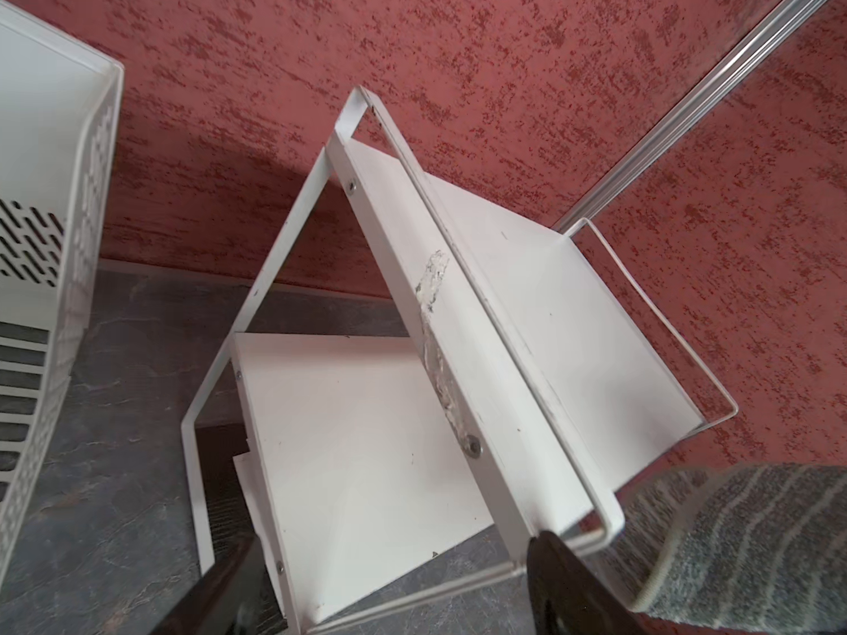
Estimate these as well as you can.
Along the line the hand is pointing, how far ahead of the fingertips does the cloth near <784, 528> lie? 5.6 centimetres
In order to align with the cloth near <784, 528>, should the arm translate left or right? right
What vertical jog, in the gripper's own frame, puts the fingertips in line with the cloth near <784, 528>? 6.4 centimetres down
